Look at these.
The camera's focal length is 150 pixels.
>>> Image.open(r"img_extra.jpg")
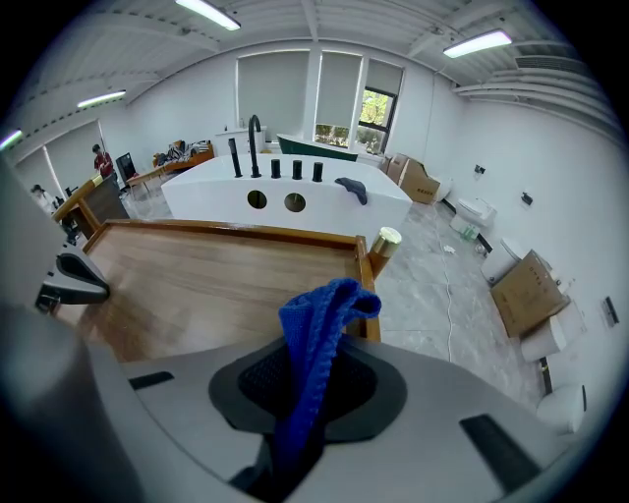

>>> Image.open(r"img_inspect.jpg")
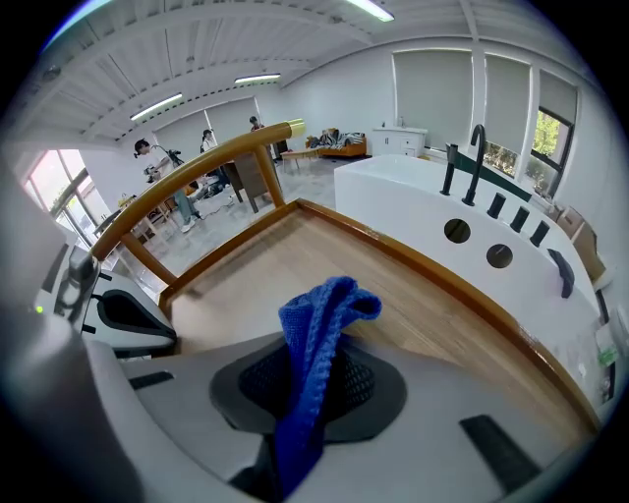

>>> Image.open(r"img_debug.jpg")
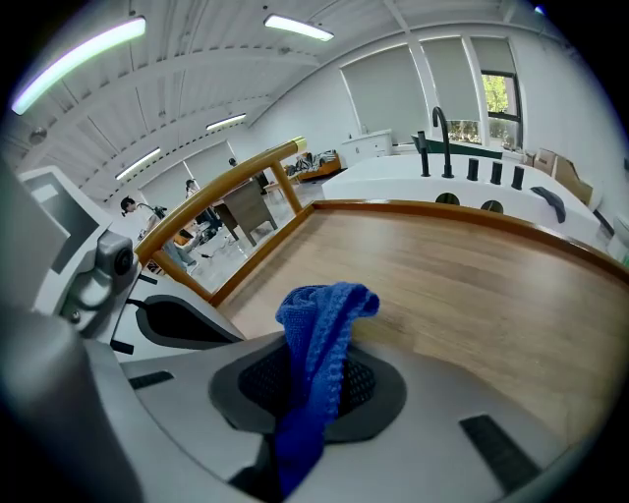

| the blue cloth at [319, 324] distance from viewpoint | 8 cm |
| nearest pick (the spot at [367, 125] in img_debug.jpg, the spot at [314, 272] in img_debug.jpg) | The spot at [314, 272] in img_debug.jpg |
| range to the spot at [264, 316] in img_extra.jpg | 13 cm |
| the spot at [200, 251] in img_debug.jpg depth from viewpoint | 308 cm |
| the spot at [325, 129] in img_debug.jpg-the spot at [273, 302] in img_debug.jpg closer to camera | The spot at [273, 302] in img_debug.jpg |
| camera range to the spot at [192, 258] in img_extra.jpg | 16 cm |
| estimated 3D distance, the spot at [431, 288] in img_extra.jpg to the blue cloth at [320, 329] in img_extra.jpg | 135 cm |
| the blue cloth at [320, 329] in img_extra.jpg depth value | 8 cm |
